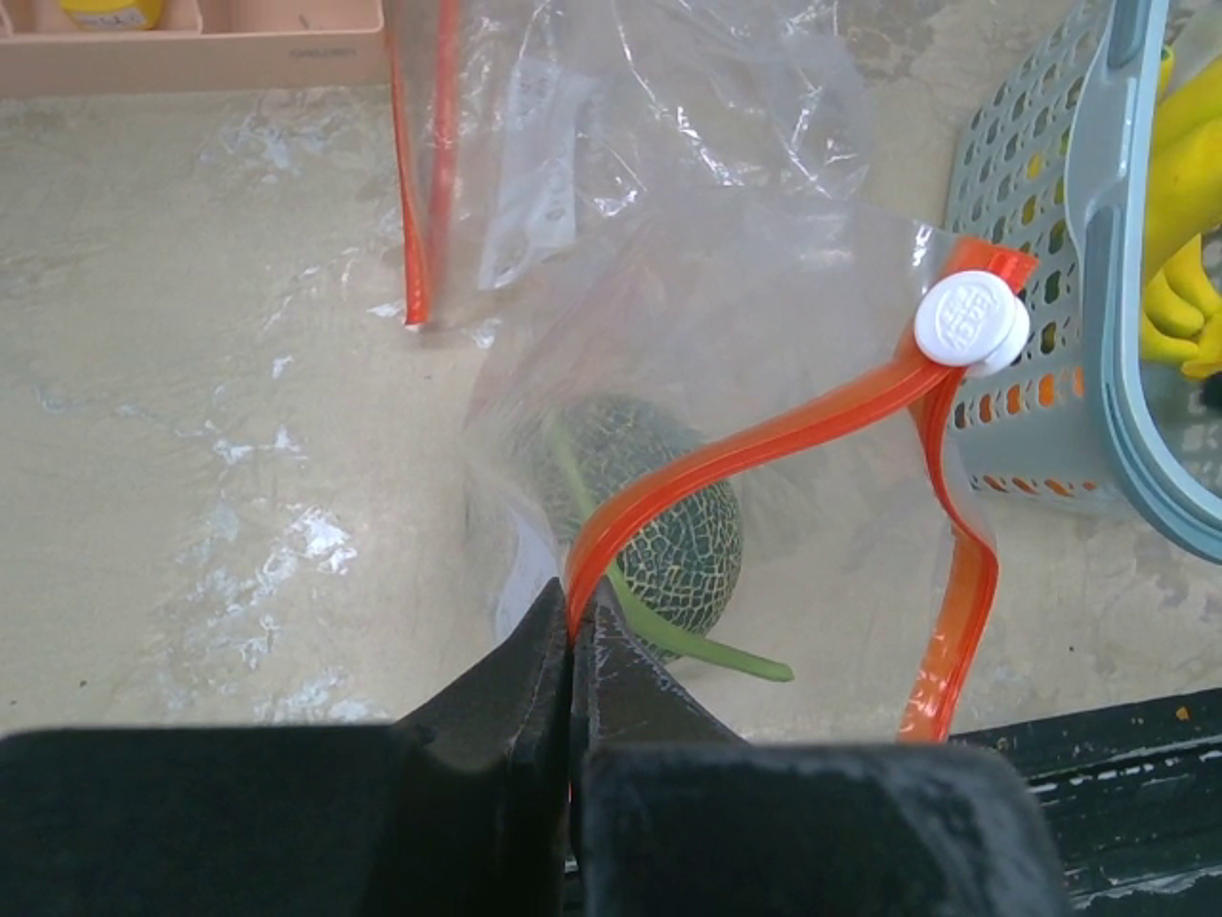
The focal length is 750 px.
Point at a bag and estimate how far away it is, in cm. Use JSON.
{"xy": [545, 115], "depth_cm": 40.6}
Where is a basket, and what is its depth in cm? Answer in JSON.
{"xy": [1058, 430], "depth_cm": 29.9}
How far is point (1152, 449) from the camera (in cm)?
24.8
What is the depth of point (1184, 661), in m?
0.437
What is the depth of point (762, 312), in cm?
41.6
